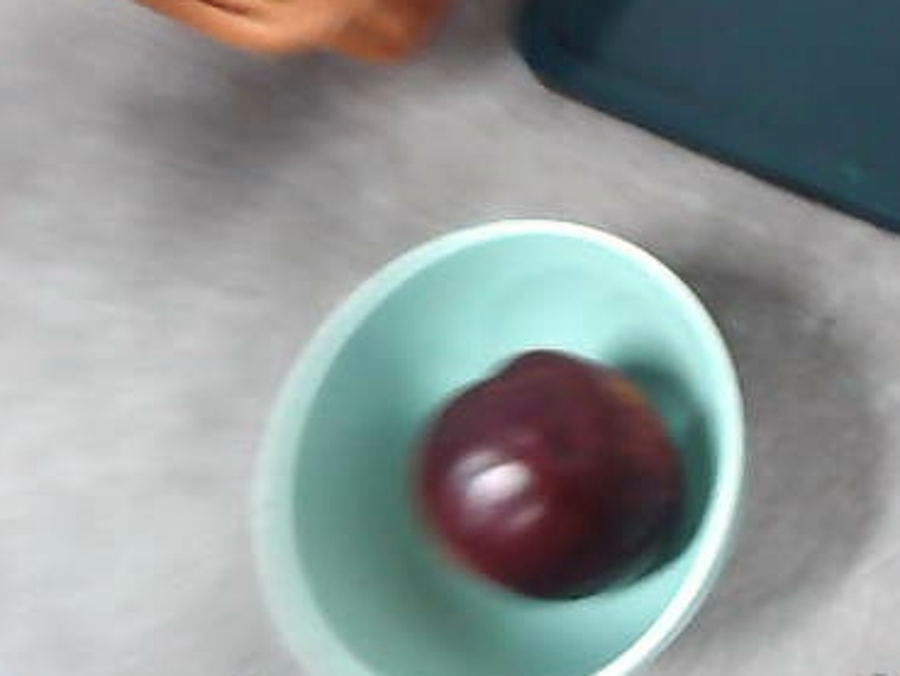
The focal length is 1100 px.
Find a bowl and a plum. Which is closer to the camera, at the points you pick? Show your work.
Bowl: at (428, 650), depth ~ 26.5 cm
Plum: at (547, 467), depth ~ 23.9 cm
Comparison: 23.9 < 26.5
Closer: plum
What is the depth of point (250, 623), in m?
0.333
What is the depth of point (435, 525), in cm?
25.2
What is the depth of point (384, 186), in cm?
35.9
